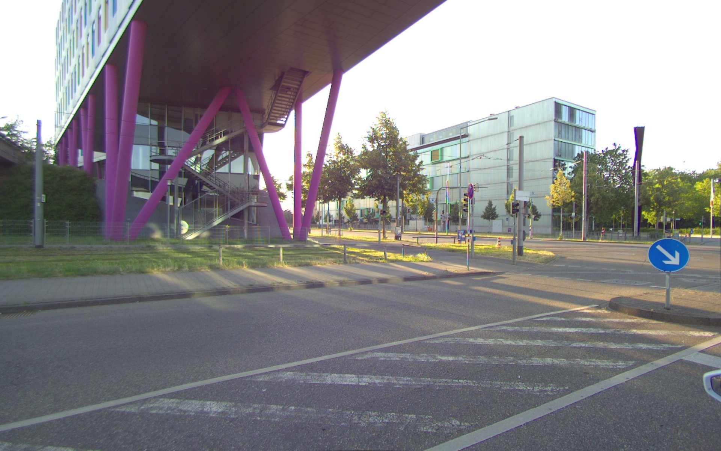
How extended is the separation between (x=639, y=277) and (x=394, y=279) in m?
7.86

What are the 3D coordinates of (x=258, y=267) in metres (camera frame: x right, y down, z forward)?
(-3.49, 1.24, 12.29)

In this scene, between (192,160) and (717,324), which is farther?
(192,160)

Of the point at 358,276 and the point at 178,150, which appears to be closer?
the point at 358,276

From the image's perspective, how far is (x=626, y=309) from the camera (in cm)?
690

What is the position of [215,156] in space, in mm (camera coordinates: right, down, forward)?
(-16283, -7627, 40669)

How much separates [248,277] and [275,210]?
22341mm

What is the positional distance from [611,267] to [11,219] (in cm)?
3646

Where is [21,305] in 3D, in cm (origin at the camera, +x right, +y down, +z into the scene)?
(-640, 138, 691)

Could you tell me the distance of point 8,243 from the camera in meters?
17.8

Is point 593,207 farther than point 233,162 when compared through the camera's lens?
Yes

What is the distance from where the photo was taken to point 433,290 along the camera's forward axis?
904 centimetres

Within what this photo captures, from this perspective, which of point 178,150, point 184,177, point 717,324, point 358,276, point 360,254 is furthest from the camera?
point 184,177

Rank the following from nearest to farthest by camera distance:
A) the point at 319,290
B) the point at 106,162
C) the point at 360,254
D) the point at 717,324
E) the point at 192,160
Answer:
the point at 717,324 → the point at 319,290 → the point at 360,254 → the point at 106,162 → the point at 192,160

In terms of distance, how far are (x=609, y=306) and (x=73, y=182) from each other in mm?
37442

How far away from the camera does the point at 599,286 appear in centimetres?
1004

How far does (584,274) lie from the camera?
1273 cm

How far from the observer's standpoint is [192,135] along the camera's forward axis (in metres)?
28.3

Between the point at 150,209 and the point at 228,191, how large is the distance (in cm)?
657

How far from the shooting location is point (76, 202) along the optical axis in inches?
1150

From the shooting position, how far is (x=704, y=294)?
8.03m

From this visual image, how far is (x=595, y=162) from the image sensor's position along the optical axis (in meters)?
67.3

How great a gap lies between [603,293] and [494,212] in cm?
7415
